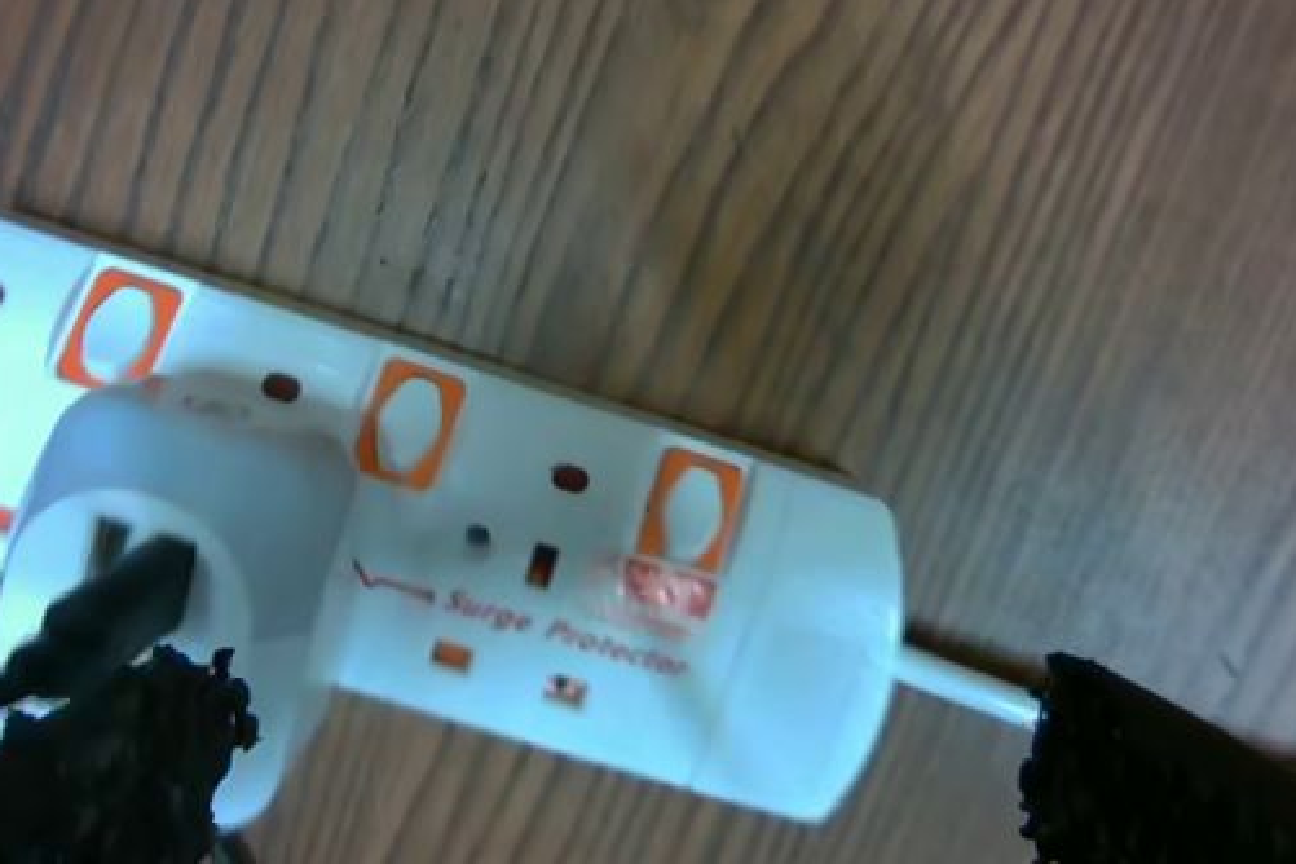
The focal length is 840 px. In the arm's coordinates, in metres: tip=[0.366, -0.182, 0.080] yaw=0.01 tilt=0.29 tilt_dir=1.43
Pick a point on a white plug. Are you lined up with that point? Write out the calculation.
White plug: pixel (159, 529)
Going straight down, the gripper lands at: (628, 540)
Offset right in the picture: about -0.067 m
Offset up in the picture: about 0.013 m
Picture right, in the arm's axes = (cos(yaw), sin(yaw)) = (cos(0.01), sin(0.01)) = (1.000, 0.010)
Picture up, in the arm's axes = (-sin(yaw), cos(yaw)) = (-0.010, 1.000)
Move = offset right * picture right + offset up * picture up = -0.067 * (1.000, 0.010) + 0.013 * (-0.010, 1.000) = (-0.067, 0.012) m
Goal = tip + move = (0.366, -0.182) + (-0.067, 0.012) = (0.299, -0.170) m
Distance to move = sqrt((-0.067)^2 + 0.012^2) = 0.068 m
Lined up (within 0.02 m)? 0.068 >= 0.02, so no
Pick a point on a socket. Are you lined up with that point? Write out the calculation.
Socket: pixel (469, 554)
Going straight down, the gripper lands at: (628, 540)
Offset right in the picture: about -0.029 m
Offset up in the picture: about -0.003 m
Picture right, in the arm's axes = (cos(yaw), sin(yaw)) = (cos(0.01), sin(0.01)) = (1.000, 0.010)
Picture up, in the arm's axes = (-sin(yaw), cos(yaw)) = (-0.010, 1.000)
Move = offset right * picture right + offset up * picture up = -0.029 * (1.000, 0.010) + (-0.003) * (-0.010, 1.000) = (-0.029, -0.003) m
Goal = tip + move = (0.366, -0.182) + (-0.029, -0.003) = (0.337, -0.185) m
Distance to move = sqrt((-0.029)^2 + (-0.003)^2) = 0.029 m
Lined up (within 0.02 m)? 0.029 >= 0.02, so no
